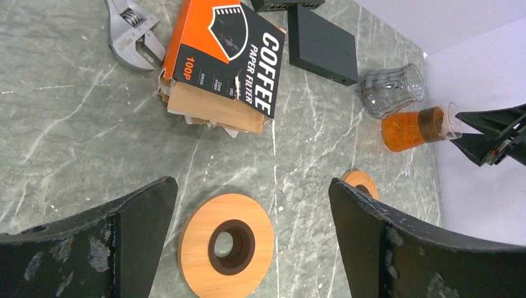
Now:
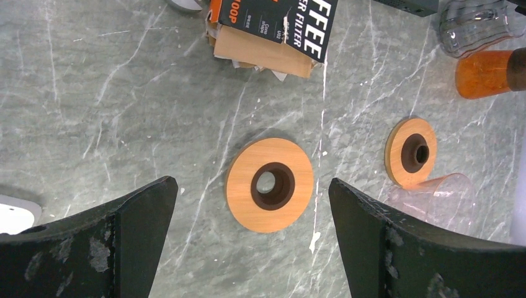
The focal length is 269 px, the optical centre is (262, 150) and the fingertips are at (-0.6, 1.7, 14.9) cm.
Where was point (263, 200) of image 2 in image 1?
[222, 264]
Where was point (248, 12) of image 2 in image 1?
[201, 70]
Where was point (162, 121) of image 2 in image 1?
[105, 180]
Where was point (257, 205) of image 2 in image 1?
[215, 271]
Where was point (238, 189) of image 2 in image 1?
[194, 253]
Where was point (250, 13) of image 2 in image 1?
[204, 72]
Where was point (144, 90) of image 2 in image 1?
[86, 147]
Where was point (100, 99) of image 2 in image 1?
[28, 157]
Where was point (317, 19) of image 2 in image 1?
[265, 81]
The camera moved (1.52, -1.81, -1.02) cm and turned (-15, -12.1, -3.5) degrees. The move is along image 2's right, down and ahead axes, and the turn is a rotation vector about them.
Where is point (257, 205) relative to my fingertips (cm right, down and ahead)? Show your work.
Same point in image 1: (215, 271)
Lens distortion: small
Corrected for the turn = (215, 271) rotated by (15, 12.1, 3.5) degrees = (269, 191)
Shift in y = 191 - 205 = -14 px
Pixels from centre = 191 - 150 = 41 px
Depth = (focal length * move down - pixels from centre * move ahead) / shift = (269 * (-1.81) - 41 * (-1.02)) / (-14) = (-486.89 - (-41.82)) / (-14) = -445.07 / (-14) = 31.8 cm
Right of the camera = (x - centre x) * depth / focal length = (257 - 262) * 31.8 / 269 = -0.6 cm
Down from the camera = (y - centre y) * depth / focal length = (205 - 150) * 31.8 / 269 = 6.5 cm
Offset = (right, down, depth) - fingertips = (-0.6, 6.5, 31.8) - (-0.6, 1.7, 14.9) = (0.0, 4.8, 16.9) cm
Between the fingers? no
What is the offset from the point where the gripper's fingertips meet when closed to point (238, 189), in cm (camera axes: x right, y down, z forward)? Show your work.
Same point in image 1: (194, 253)
Lens distortion: small
Corrected for the turn = (194, 253) rotated by (15, 12.1, 3.5) degrees = (251, 174)
Shift in y = 174 - 189 = -15 px
Pixels from centre = 174 - 150 = 24 px
Depth = (focal length * move down - pixels from centre * move ahead) / shift = (269 * (-1.81) - 24 * (-1.02)) / (-15) = (-486.89 - (-24.48)) / (-15) = -462.41 / (-15) = 30.8 cm
Right of the camera = (x - centre x) * depth / focal length = (238 - 262) * 30.8 / 269 = -2.7 cm
Down from the camera = (y - centre y) * depth / focal length = (189 - 150) * 30.8 / 269 = 4.5 cm
Offset = (right, down, depth) - fingertips = (-2.7, 4.5, 30.8) - (-0.6, 1.7, 14.9) = (-2.1, 2.8, 15.9) cm
Between the fingers? no
